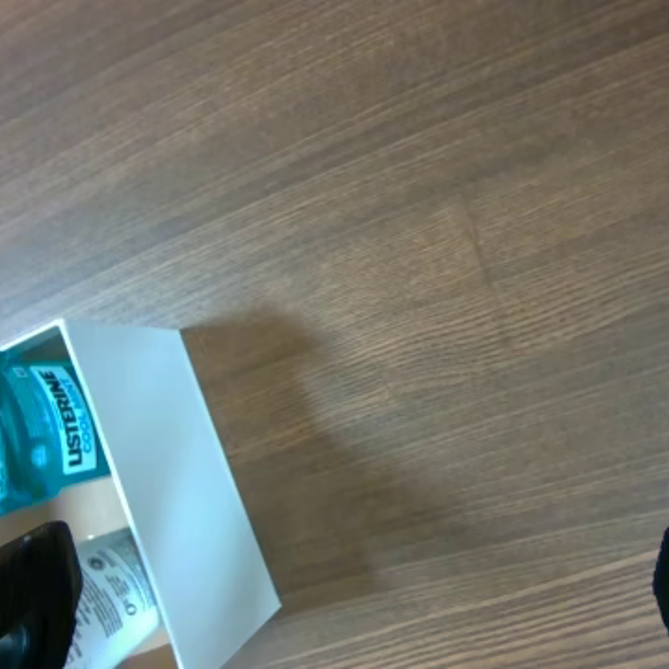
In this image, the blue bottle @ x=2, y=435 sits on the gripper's left.
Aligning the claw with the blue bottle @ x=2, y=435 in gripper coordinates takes 16.6 cm to the left and 7.8 cm down.
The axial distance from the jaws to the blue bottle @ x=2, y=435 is 14.5 cm.
